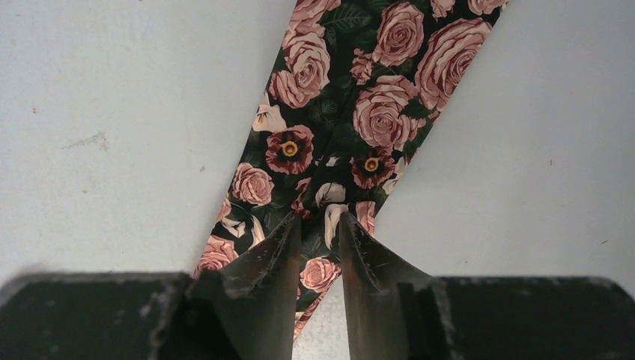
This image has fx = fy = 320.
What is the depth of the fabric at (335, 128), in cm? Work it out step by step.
True size ≈ 7.0 cm
Endpoints: (266, 88), (404, 169)
Apparent size = √((404 − 266)² + (169 − 88)²) = 160 px
Depth = focal length × true size / apparent size = 320 × 7.0 / 160 = 14.0 cm
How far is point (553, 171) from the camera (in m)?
0.153
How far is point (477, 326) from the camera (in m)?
0.031
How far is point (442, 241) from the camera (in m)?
0.164
